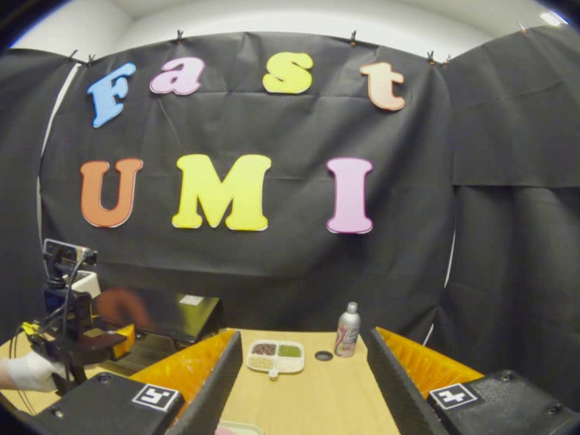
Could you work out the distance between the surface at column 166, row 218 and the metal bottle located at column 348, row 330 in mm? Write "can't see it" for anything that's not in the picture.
That's roughly 719 mm.
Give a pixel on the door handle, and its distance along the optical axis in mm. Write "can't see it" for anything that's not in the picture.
can't see it
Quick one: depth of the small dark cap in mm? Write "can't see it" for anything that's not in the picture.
Approximately 598 mm.
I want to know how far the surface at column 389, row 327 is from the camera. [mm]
I'd say 816 mm.
